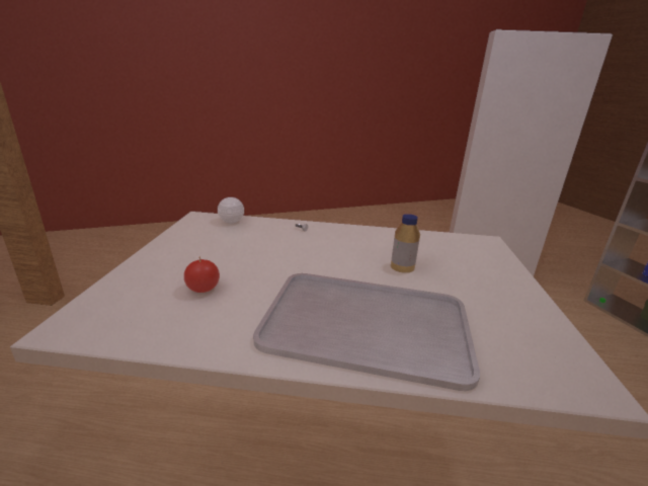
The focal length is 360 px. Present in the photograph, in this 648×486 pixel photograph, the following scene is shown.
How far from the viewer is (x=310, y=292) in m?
0.66

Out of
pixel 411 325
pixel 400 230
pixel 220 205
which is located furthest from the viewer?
pixel 220 205

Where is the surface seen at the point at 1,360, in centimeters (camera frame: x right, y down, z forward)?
(-132.7, 48.5, 149.0)

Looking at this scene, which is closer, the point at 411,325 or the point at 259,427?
the point at 411,325

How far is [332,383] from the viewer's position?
0.47m

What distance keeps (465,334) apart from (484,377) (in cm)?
7.9

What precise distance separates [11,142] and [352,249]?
1646 millimetres

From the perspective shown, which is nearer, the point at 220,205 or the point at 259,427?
the point at 220,205

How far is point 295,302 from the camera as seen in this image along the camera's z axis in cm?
62.3

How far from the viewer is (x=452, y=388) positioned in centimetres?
46.4

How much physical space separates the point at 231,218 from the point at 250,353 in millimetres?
477

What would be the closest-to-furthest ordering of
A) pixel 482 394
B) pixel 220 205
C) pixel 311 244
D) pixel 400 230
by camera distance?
1. pixel 482 394
2. pixel 400 230
3. pixel 311 244
4. pixel 220 205

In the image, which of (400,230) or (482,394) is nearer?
(482,394)

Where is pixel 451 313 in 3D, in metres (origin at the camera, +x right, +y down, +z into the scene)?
(0.215, 0.119, 0.614)

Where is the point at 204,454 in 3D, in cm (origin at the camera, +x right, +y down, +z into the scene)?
(-38.6, 67.9, 116.5)

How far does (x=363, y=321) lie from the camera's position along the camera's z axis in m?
0.58

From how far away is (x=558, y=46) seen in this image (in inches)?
65.37

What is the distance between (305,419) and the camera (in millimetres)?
1298

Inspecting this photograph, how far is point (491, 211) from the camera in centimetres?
200.7

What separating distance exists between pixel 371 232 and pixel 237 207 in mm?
346

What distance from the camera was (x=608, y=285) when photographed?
210.6 centimetres

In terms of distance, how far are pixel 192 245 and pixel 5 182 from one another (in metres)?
1.36

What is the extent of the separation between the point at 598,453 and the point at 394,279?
3.751 ft
